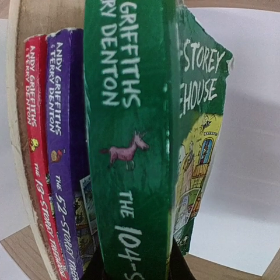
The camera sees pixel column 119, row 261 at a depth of 6.7 centimeters.
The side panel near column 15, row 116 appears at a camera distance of 9.2 centimeters.
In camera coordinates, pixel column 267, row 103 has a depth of 32.5 centimeters.
